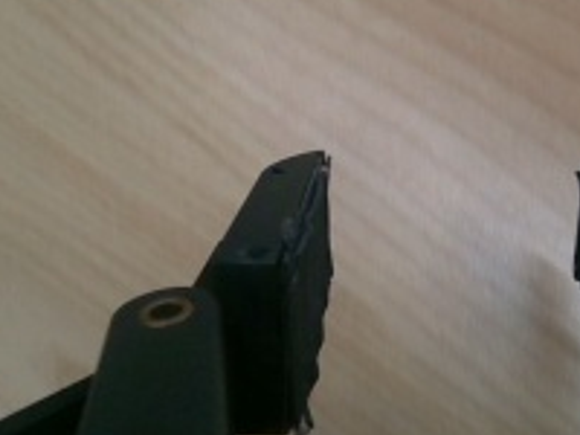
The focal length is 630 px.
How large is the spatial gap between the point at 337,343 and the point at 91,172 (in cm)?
7.4

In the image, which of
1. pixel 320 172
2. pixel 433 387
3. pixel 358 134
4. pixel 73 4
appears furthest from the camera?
pixel 73 4

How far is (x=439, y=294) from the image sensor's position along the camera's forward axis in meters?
0.131

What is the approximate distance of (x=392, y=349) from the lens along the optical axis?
13.0cm

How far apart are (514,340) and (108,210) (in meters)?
0.097

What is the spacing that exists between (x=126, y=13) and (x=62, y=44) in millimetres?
19

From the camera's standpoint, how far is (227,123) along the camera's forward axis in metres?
0.156

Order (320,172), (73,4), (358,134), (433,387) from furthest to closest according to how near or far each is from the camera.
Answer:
(73,4) → (358,134) → (433,387) → (320,172)

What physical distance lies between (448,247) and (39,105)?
0.110 meters

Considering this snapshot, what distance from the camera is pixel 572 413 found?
11.8 centimetres

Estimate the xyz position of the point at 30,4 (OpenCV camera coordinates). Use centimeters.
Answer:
(-7.0, -5.9, 18.3)

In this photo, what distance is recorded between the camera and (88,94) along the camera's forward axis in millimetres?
169

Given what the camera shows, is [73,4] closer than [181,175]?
No

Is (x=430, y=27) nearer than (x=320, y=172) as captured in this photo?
No

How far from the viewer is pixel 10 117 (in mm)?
172

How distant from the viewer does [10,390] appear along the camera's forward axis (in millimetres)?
149

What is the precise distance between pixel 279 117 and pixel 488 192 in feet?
0.174

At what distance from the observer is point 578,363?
120 millimetres

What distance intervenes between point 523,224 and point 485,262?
12mm

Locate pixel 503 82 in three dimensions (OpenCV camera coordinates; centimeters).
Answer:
(5.0, -3.2, 14.2)

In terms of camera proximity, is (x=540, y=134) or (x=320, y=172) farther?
(x=540, y=134)

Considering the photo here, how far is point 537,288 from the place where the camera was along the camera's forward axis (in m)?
0.126

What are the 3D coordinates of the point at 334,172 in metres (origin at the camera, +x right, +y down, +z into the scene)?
(0.011, -0.010, 0.145)
